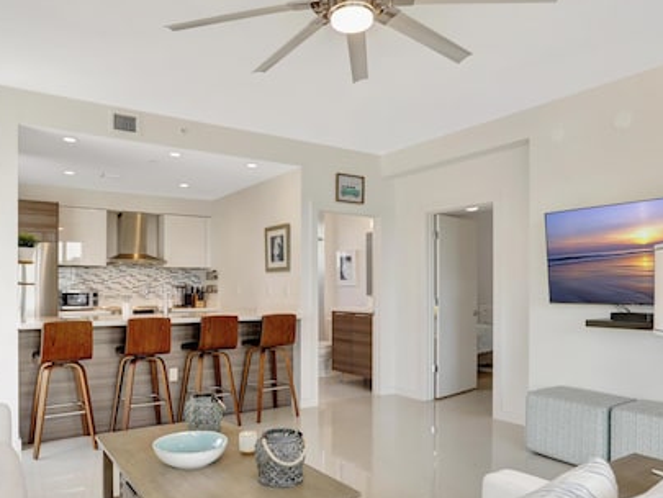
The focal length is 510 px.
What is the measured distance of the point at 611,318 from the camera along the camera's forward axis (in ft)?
11.8

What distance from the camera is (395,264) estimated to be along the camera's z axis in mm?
5762

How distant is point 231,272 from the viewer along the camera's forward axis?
671cm

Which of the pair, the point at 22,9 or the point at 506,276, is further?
the point at 506,276

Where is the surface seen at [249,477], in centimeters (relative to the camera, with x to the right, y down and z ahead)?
(-32, 89, 188)

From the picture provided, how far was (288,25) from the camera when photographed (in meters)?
2.87

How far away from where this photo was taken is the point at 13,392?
11.3 ft

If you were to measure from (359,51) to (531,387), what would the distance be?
118 inches

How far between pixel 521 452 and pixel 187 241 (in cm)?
508

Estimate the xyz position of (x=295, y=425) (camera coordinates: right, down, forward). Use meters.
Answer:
(-0.32, 1.54, 4.30)

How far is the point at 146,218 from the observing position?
6.69 m

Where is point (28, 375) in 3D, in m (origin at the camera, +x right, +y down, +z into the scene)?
(-2.36, 0.99, 3.75)

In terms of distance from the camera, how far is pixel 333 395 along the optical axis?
5570 mm

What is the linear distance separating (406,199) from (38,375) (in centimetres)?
397

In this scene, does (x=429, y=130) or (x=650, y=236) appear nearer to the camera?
(x=650, y=236)

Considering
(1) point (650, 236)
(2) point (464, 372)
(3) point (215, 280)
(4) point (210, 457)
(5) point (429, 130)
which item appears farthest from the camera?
(3) point (215, 280)

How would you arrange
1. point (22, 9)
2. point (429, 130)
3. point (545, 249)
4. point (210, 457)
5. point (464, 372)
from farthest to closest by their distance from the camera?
point (464, 372) → point (429, 130) → point (545, 249) → point (22, 9) → point (210, 457)

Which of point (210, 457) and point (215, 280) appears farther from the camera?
point (215, 280)

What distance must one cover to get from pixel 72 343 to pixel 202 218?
390cm

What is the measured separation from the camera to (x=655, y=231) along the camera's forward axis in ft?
11.2

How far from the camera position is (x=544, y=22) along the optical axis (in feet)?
9.50

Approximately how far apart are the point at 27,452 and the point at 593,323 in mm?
4158

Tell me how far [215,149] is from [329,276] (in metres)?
3.50
